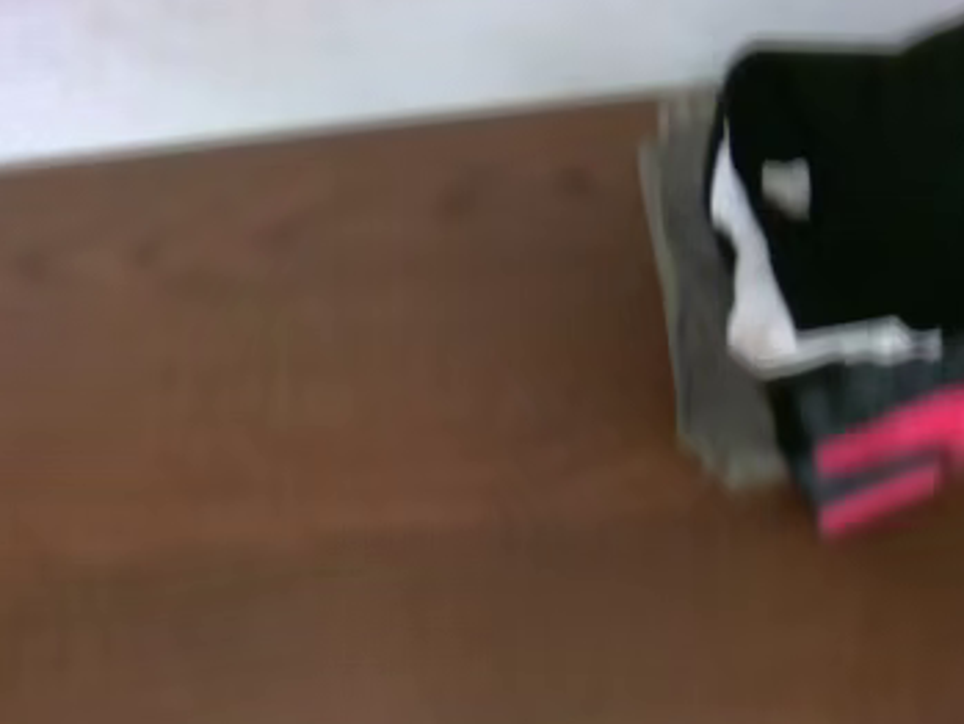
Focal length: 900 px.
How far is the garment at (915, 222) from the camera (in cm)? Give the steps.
Actual size ≈ 17.7 cm
Edge pixels: (889, 52), (935, 353)
Apparent size = √((935 - 889)² + (353 - 52)²) = 304 px
Distance from the camera = focal length · actual size / apparent size = 900 · 17.7 / 304 = 52.4 cm
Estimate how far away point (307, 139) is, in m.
0.719
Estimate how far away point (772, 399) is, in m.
0.546
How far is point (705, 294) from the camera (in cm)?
57.0
